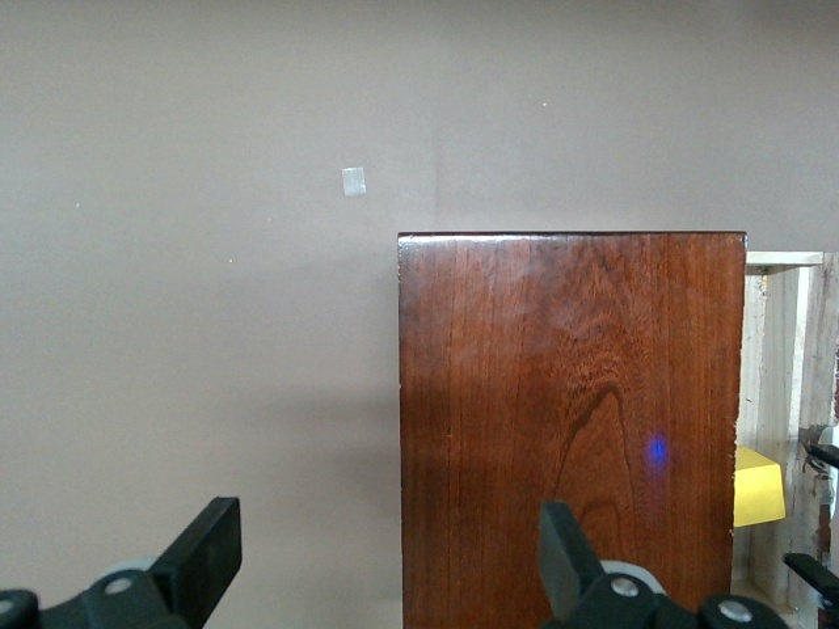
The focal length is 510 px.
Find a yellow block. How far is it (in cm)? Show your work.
Position in the image: (758, 488)
Opposite edges: (759, 455), (759, 522)
Apparent size = 522 - 455 = 67 px
Actual size ~ 5.6 cm
Distance from the camera = focal length * actual size / apparent size = 510 * 5.6 / 67 = 42.6 cm
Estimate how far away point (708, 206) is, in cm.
57.7
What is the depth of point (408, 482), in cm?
38.6
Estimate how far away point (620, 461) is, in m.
0.386
